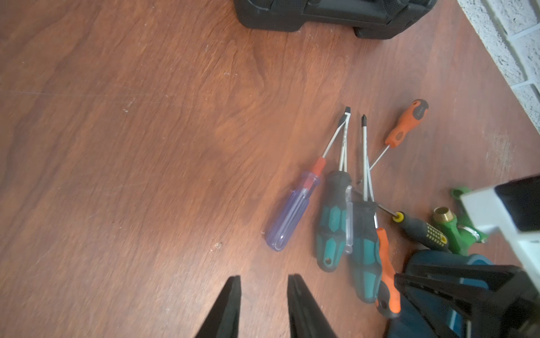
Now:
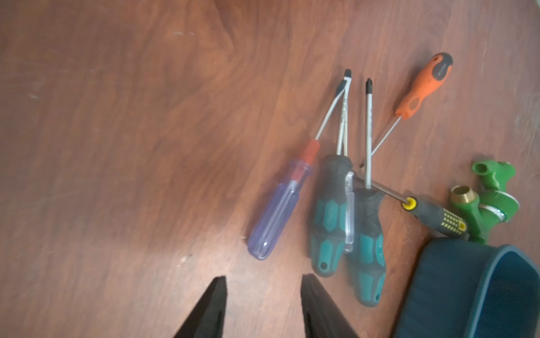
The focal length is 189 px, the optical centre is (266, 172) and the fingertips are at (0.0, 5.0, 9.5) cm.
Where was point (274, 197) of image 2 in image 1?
[288, 201]
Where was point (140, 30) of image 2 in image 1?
[201, 70]
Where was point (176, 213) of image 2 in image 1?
[213, 206]
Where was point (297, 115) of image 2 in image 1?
[308, 138]
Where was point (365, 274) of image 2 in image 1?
[367, 272]
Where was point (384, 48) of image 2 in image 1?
[375, 93]
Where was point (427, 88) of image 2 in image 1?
[409, 125]
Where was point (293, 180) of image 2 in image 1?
[305, 188]
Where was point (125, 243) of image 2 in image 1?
[174, 227]
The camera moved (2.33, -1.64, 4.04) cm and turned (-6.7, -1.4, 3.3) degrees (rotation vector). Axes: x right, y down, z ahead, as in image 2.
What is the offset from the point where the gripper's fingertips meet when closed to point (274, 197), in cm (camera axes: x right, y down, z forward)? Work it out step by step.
Match in image 1: (288, 201)
Lens distortion: small
Without the rotation = (288, 201) rotated by (6.7, 1.4, -3.3) degrees = (293, 177)
Parallax in y = 177 - 197 = -20 px
Pixels from centre = 177 - 172 = 5 px
Depth = (focal length * move down - pixels from centre * move ahead) / parallax = (189 * (-1.64) - 5 * 4.04) / (-20) = (-309.96 - 20.2) / (-20) = -330.16 / (-20) = 16.5 cm
Right of the camera ≈ 0.7 cm
Down from the camera ≈ 2.0 cm
From the fingertips = (right, down, depth) - fingertips = (0.7, 2.0, 16.5) - (0.0, 5.0, 9.5) = (0.7, -3.0, 7.0) cm
Between the fingers? no
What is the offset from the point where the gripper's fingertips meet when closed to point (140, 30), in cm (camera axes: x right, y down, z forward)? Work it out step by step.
Match in image 1: (201, 70)
Lens distortion: small
Without the rotation = (201, 70) rotated by (6.7, 1.4, -3.3) degrees = (195, 45)
Parallax in x = 195 - 140 = 55 px
Pixels from centre = 195 - 266 = -71 px
Depth = (focal length * move right - pixels from centre * move ahead) / parallax = (189 * 2.33 - (-71) * 4.04) / 55 = (440.37 - (-286.84)) / 55 = 727.21 / 55 = 13.2 cm
Right of the camera ≈ -8.8 cm
Down from the camera ≈ -9.3 cm
From the fingertips = (right, down, depth) - fingertips = (-8.8, -9.3, 13.2) - (0.0, 5.0, 9.5) = (-8.8, -14.3, 3.7) cm
Between the fingers? no
